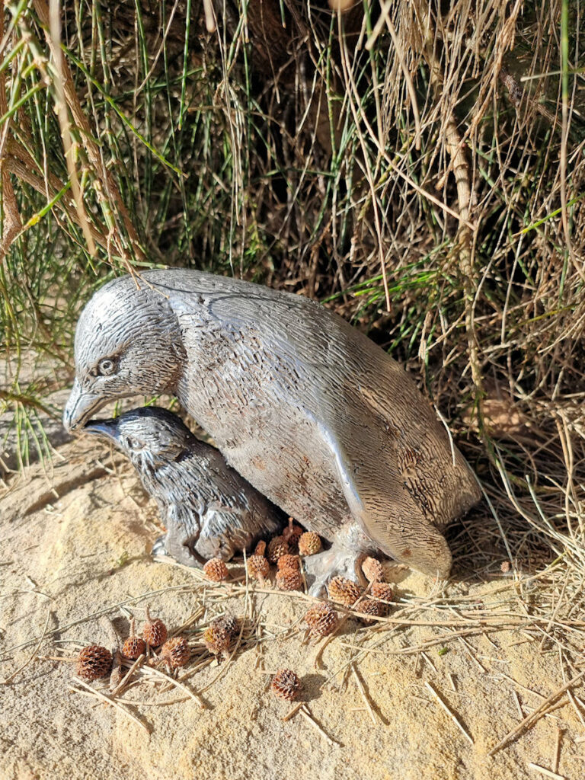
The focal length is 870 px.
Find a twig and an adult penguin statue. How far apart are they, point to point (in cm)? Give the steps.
Twig: pixel (108, 702), depth ≈ 47.1 cm
Adult penguin statue: pixel (285, 410), depth ≈ 48.9 cm
Gap in the image plane ≈ 18.5 cm
Depth gap = 48.9 - 47.1 = 1.8 cm
Total distance = √(gap in the image plane² + depth gap²) = √(18.5² + 1.8²) = 18.6 cm
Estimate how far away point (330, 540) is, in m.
0.540
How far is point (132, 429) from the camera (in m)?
0.543
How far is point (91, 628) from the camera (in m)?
0.515
